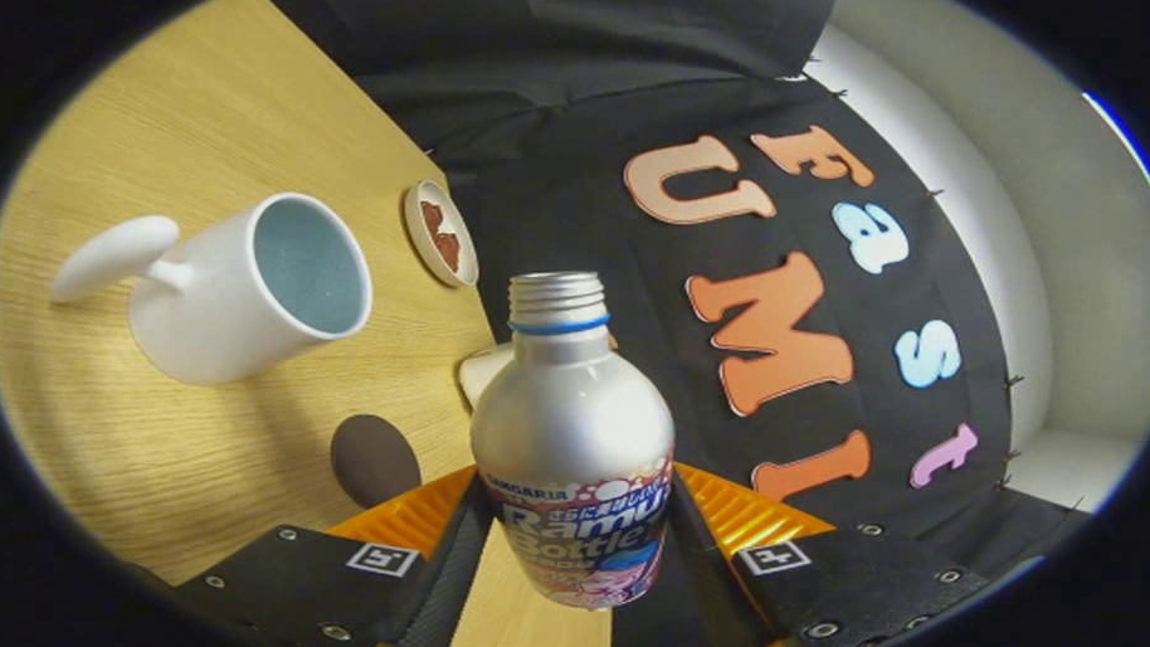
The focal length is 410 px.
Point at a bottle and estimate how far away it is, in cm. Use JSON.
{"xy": [573, 436], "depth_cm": 10.2}
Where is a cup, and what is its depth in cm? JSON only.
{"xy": [249, 285], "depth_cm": 9.2}
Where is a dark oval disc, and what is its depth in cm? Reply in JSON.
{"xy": [374, 458], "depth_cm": 25.2}
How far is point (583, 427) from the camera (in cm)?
10.3
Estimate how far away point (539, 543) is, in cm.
11.3
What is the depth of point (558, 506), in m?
0.104
